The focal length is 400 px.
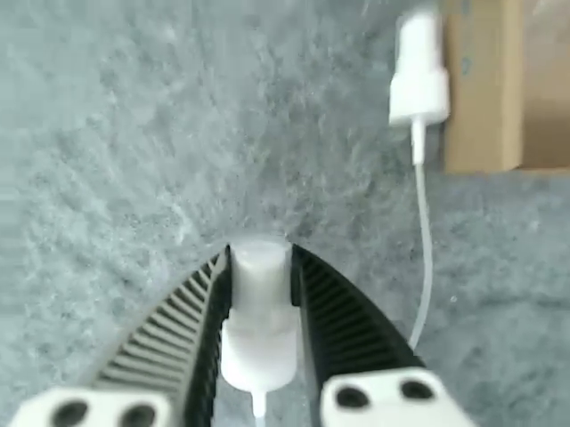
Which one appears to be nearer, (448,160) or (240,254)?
(240,254)

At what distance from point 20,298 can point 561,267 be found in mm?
247

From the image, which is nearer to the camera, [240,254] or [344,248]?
[240,254]

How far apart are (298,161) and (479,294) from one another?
3.96 inches

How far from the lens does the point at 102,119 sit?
18.5 centimetres

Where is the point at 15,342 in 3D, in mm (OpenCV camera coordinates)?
(-126, 59, 188)

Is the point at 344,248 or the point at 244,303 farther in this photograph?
the point at 344,248

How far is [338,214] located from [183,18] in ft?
0.372

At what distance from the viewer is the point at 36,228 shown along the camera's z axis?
18.7 centimetres

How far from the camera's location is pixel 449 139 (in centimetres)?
17.0

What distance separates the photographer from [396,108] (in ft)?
0.541

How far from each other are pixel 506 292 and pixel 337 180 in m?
0.090

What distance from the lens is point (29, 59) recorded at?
0.186 metres

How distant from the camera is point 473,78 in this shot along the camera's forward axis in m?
0.145

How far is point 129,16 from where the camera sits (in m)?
0.183

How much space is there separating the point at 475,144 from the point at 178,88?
12.7 centimetres

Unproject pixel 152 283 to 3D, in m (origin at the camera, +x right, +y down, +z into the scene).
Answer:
(-0.060, 0.031, 0.185)

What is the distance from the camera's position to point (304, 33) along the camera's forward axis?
18.0cm

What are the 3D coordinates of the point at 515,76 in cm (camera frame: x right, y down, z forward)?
(7.2, -4.4, 12.6)

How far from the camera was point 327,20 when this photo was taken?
18.0cm

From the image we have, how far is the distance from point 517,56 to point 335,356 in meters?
0.108
